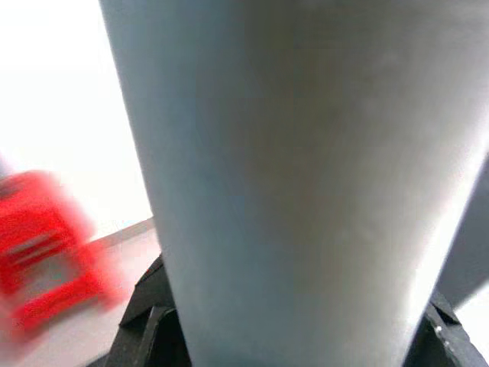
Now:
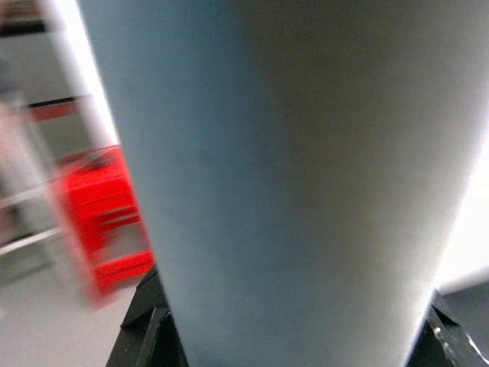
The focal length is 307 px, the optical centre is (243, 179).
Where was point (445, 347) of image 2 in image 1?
on the gripper
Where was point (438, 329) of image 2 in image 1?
on the gripper
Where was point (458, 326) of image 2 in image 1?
on the gripper
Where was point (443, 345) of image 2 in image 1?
on the gripper
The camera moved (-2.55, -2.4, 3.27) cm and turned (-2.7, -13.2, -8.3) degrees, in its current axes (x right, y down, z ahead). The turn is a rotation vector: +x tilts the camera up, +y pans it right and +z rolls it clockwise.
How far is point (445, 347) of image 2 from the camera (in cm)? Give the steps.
Same point in image 1: it moves with the camera, so can't triangulate
Depth ≈ 6.1 cm
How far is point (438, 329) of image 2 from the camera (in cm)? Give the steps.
Same point in image 1: it moves with the camera, so can't triangulate
Depth ≈ 6.4 cm
